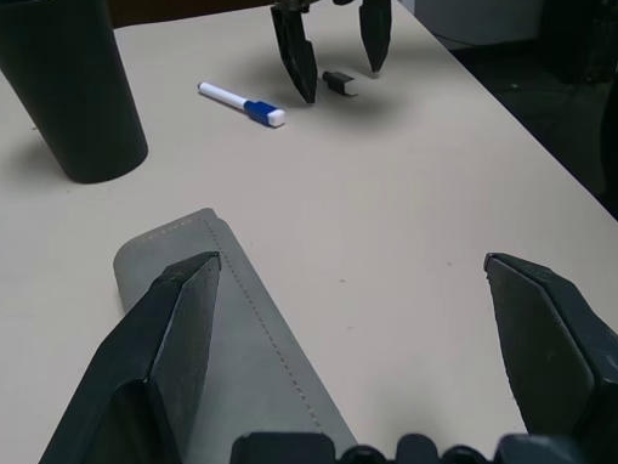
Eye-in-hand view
- Estimate the camera's range to the spot at (105, 363). Give it in inches. Just the number.
= 3.1
- Estimate the camera's range to the spot at (281, 354). Give it in inches. Just the number.
= 6.8
- Estimate the camera's range to the spot at (590, 317). Give it in inches. Just the number.
= 3.4
- Estimate the camera's range to the spot at (306, 367). Give it in inches. Just the number.
= 6.7
- Estimate the camera's range to the spot at (475, 296). Give it in inches. Just the number.
= 8.3
